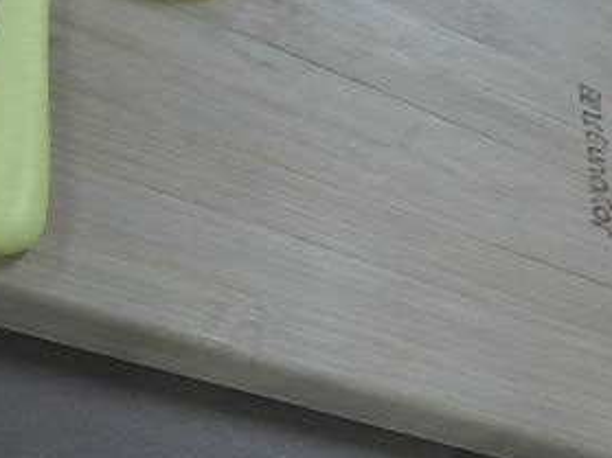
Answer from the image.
Question: Of the spot at pixel (505, 362) and the spot at pixel (428, 69), which is a longer way from the camera? Reply in plain English.
Answer: It would be the spot at pixel (428, 69).

Question: Give me the range from the camera to the spot at pixel (25, 215). Reply in plain English.
Answer: Depth: 23.8 cm.

Question: I'd like the distance from the camera to the spot at pixel (507, 290). Reply in plain English.
Answer: About 30.1 cm from the camera.

Question: What's the distance to the spot at pixel (446, 303) from the camera position? Reply in plain English.
Answer: 28.7 cm, roughly.

Question: Check whether the distance from the camera to the spot at pixel (404, 288) is below 20 cm.
Answer: Nope

